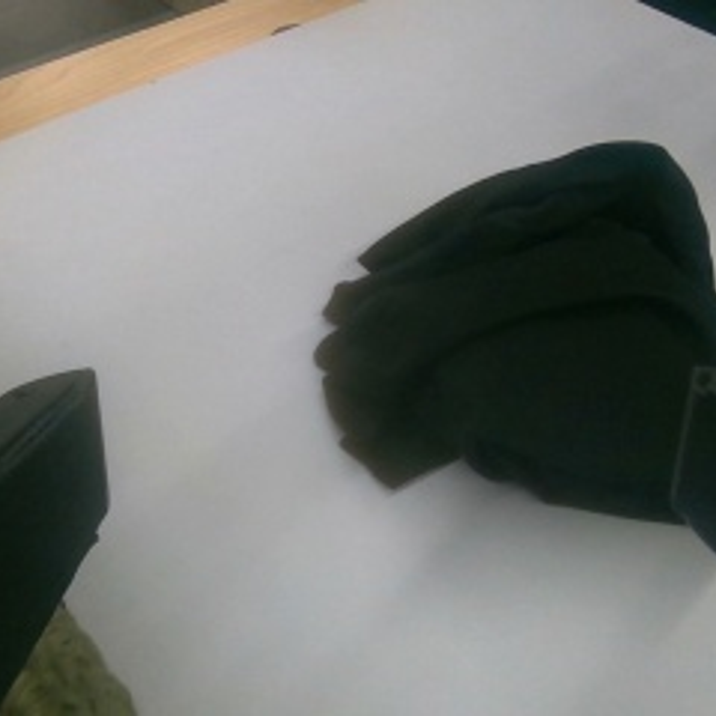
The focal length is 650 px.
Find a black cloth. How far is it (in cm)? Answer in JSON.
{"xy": [529, 320], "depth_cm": 24.0}
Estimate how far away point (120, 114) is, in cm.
40.3
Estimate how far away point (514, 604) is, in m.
0.236
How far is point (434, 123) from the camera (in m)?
0.419
